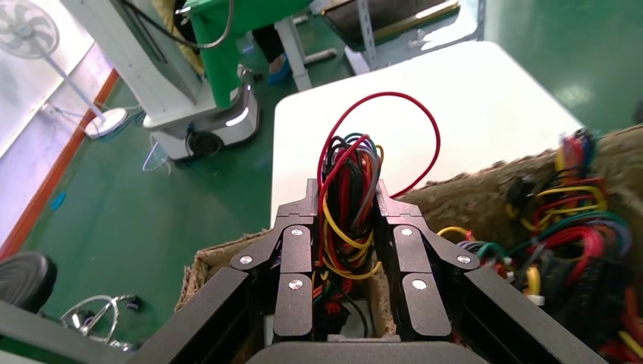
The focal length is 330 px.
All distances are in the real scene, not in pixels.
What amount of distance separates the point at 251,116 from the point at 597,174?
6.072ft

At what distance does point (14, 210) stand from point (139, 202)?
33.02 inches

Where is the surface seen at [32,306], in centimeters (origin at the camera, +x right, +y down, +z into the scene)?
(-84.1, 34.9, 94.5)

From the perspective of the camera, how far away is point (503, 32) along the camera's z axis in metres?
2.063

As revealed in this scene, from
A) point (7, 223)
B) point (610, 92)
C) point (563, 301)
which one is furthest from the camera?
point (7, 223)

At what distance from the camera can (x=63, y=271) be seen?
1.704 metres

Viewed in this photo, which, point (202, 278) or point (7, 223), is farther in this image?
point (7, 223)

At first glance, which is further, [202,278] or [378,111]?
[378,111]

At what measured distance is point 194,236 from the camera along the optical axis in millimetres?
1610

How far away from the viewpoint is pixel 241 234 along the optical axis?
153.4 centimetres

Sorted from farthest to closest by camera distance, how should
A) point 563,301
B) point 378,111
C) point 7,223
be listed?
point 7,223 → point 378,111 → point 563,301

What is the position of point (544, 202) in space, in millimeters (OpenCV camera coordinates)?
(145, 11, 216)

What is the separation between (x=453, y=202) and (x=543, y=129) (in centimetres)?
49.8

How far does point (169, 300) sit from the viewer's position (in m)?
1.401

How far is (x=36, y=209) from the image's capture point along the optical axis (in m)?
2.115

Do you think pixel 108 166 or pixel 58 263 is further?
pixel 108 166

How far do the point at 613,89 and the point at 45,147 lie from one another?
3.416 meters

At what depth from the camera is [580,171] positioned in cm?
20.4

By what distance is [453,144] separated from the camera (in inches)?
25.06

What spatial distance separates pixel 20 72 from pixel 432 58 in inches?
111.56

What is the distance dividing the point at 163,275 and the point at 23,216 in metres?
1.266

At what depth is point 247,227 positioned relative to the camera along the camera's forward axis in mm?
1553

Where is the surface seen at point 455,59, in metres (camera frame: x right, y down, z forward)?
(0.328, -0.316, 0.823)
